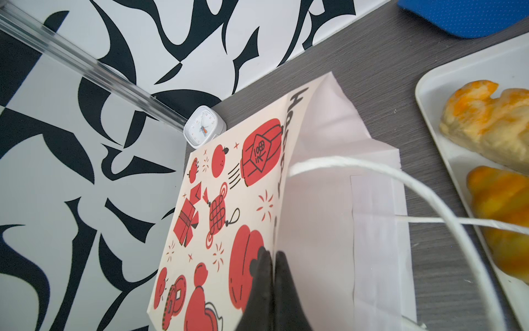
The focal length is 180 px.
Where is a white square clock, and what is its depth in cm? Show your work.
Location: (204, 127)
Edge pixels: (187, 141), (217, 113)
Span in the image = √((217 − 187)² + (141 − 113)²) = 41 px
True span ≈ 9.9 cm
Depth = focal length × true span ÷ span in the image = 180 × 9.9 ÷ 41 = 43.5 cm
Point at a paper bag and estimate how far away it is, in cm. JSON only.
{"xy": [245, 211], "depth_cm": 13.1}
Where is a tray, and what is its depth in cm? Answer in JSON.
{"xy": [454, 74], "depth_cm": 24.4}
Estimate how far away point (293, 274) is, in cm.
12.9
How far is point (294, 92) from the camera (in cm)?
12.2
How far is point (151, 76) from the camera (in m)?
0.461
